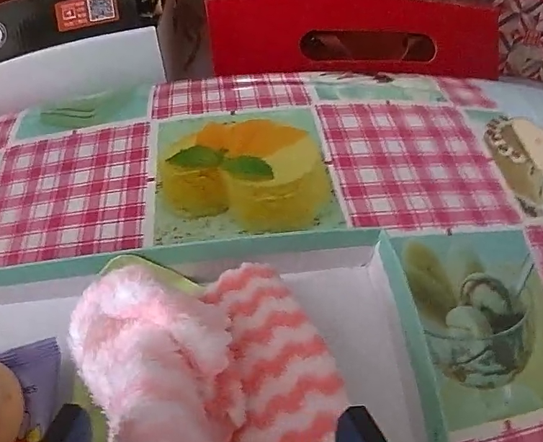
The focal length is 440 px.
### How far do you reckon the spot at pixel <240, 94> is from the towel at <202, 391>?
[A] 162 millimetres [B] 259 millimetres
[B] 259 millimetres

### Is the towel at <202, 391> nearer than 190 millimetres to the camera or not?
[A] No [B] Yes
[B] Yes

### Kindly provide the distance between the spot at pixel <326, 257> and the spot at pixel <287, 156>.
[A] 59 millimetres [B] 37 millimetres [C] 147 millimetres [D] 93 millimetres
[D] 93 millimetres

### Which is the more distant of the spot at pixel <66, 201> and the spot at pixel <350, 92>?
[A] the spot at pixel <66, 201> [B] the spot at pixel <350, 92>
[B] the spot at pixel <350, 92>

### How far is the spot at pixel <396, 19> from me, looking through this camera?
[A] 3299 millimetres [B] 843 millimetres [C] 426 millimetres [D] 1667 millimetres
[C] 426 millimetres

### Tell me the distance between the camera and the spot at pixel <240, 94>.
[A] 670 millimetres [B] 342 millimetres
[B] 342 millimetres

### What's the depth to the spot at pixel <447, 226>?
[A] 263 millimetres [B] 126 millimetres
[A] 263 millimetres

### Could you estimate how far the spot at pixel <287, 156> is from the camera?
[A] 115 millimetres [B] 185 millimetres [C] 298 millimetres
[C] 298 millimetres

